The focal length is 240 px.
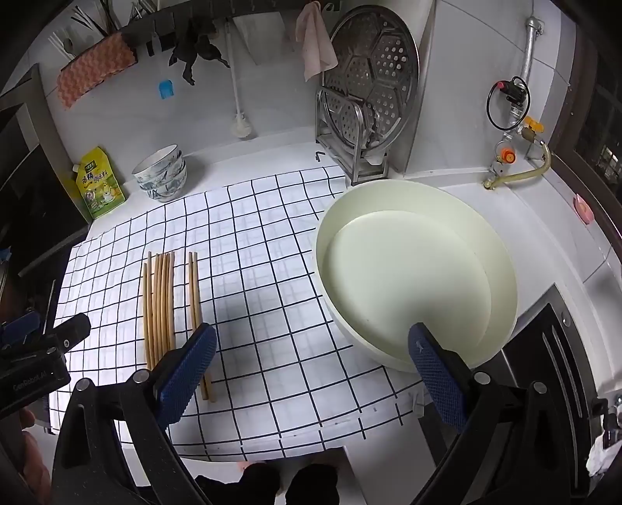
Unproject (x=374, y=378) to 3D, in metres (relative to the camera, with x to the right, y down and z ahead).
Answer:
(0.073, 0.133, 0.252)

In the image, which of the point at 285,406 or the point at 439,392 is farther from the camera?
the point at 285,406

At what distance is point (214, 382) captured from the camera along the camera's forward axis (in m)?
0.249

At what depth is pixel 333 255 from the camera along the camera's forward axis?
328 mm

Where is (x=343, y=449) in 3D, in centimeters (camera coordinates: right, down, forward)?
(3.5, 20.3, 20.4)

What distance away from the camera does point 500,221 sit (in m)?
0.410

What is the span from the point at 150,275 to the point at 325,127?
522 millimetres

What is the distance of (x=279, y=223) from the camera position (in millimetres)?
394

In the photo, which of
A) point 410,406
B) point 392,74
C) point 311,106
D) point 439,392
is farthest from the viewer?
point 311,106

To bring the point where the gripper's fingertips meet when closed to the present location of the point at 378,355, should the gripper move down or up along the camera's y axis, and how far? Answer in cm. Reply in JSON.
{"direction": "down", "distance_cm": 4.4}

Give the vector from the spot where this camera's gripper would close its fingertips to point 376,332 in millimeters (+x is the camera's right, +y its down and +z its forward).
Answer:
(74, 43, 135)

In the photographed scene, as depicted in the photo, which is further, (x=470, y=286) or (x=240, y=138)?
(x=240, y=138)

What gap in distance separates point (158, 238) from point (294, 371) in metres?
0.342

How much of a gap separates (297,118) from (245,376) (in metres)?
0.561

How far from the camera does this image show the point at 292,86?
438mm

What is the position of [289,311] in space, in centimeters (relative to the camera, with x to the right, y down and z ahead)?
(-3.0, 6.0, 30.6)

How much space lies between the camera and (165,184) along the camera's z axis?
394 millimetres

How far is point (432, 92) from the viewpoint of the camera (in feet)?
0.922

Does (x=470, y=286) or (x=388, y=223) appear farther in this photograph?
(x=388, y=223)

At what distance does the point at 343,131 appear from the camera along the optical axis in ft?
1.426

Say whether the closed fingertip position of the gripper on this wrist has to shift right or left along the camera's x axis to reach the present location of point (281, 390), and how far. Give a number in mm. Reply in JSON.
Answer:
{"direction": "left", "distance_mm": 37}

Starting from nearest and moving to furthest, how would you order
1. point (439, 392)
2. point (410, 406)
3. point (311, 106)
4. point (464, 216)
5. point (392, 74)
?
point (439, 392)
point (410, 406)
point (392, 74)
point (464, 216)
point (311, 106)

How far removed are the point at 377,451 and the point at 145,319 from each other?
0.358 metres

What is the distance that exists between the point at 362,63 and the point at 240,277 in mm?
415

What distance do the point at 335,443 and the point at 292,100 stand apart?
0.647 meters

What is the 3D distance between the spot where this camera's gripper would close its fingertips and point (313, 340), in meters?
0.163

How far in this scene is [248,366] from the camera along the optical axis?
0.865 ft
